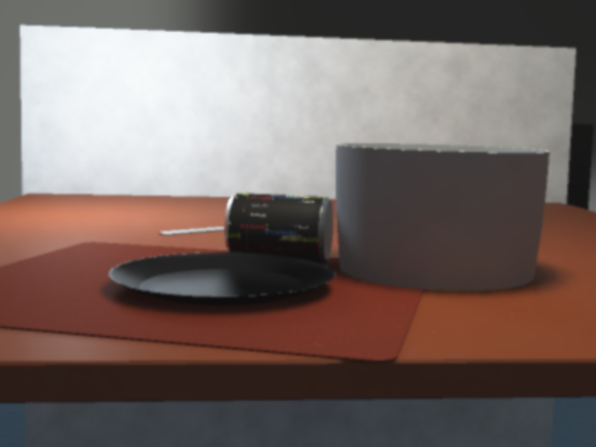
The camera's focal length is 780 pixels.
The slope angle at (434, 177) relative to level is 88 deg.
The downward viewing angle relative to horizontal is 8 deg.
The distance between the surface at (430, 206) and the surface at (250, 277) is 19.0 centimetres.
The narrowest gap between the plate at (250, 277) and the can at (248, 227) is 1.6 centimetres.
